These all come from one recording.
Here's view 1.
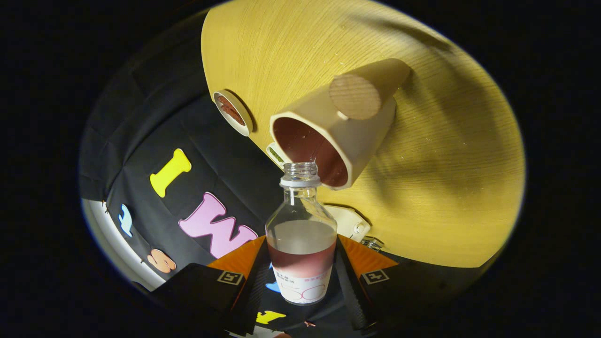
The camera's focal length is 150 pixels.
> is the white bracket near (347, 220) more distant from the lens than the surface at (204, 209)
No
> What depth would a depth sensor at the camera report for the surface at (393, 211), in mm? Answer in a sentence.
The surface at (393, 211) lies at roughly 307 millimeters from the camera.
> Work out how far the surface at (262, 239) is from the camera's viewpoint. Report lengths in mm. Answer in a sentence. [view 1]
The estimated depth of the surface at (262, 239) from the camera is 127 millimeters.
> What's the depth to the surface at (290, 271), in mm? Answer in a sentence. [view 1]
The distance from the camera to the surface at (290, 271) is 101 millimeters.
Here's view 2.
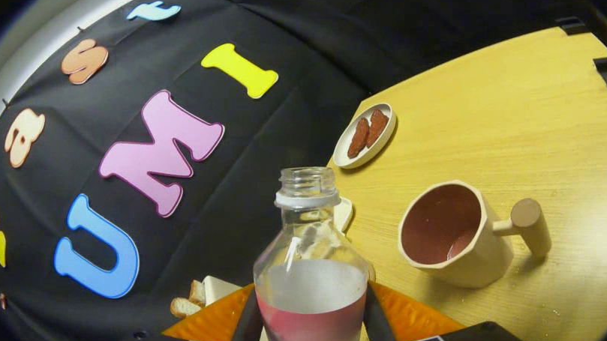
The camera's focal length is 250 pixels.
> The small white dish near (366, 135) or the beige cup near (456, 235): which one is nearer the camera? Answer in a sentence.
Weighing the small white dish near (366, 135) against the beige cup near (456, 235) for camera distance, the nearer is the beige cup.
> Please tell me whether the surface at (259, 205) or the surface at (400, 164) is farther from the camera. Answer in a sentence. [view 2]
Seen from the camera, of the surface at (259, 205) and the surface at (400, 164) the further one is the surface at (259, 205).
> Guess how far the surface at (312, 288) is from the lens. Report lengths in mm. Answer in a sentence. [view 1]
The camera sees the surface at (312, 288) at a depth of 107 millimeters.
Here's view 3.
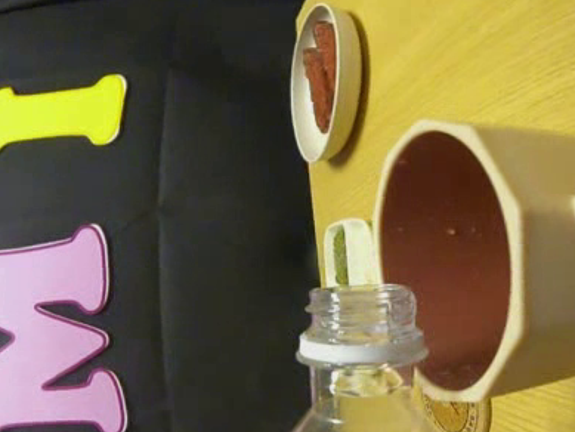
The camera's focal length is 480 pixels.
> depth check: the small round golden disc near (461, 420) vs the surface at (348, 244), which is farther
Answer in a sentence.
In terms of distance to the camera, between the small round golden disc near (461, 420) and the surface at (348, 244) the larger belongs to the surface at (348, 244).
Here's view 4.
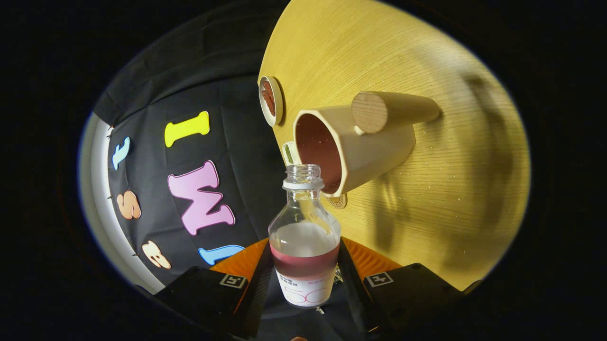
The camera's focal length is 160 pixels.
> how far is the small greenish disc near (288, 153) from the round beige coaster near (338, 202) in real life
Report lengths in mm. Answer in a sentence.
distance from the round beige coaster near (338, 202) to the small greenish disc near (288, 153) is roughly 268 millimeters
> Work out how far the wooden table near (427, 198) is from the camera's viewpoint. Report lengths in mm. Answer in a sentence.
The photo places the wooden table near (427, 198) at a depth of 151 millimeters.
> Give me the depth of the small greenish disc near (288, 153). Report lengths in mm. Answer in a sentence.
The camera depth at the small greenish disc near (288, 153) is 515 millimeters.
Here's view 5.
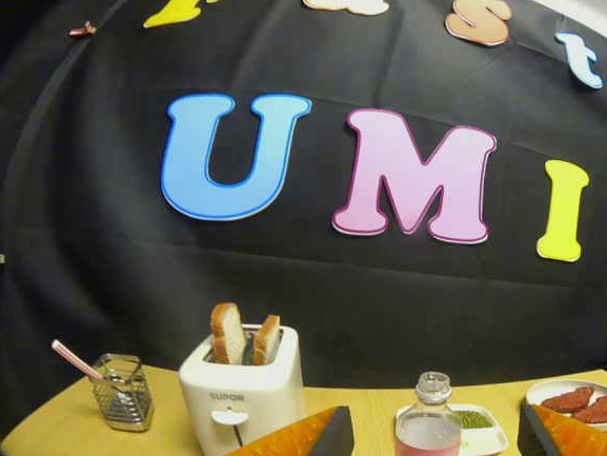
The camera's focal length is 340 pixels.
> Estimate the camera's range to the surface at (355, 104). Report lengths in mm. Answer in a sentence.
From the viewpoint of this photo, the surface at (355, 104) is 688 millimeters away.
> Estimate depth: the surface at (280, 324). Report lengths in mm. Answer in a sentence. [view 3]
Measured from the camera, the surface at (280, 324) is 713 millimeters away.
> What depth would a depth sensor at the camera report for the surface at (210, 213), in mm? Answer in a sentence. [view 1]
Measured from the camera, the surface at (210, 213) is 613 millimeters away.
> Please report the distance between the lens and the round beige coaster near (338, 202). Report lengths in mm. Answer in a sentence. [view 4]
From the look of it, the round beige coaster near (338, 202) is 349 millimeters from the camera.
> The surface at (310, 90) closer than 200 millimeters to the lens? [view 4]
No
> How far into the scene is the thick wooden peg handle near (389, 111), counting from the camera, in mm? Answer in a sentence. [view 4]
Seen from the camera, the thick wooden peg handle near (389, 111) lies at a depth of 64 millimeters.
